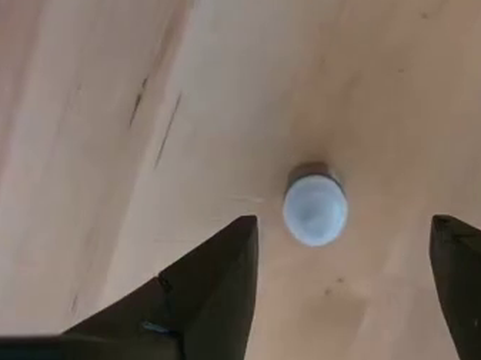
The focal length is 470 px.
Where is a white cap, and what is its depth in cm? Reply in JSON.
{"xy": [314, 200], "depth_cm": 12.2}
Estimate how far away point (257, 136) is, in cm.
15.6
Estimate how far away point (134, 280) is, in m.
0.163
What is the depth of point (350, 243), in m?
0.162
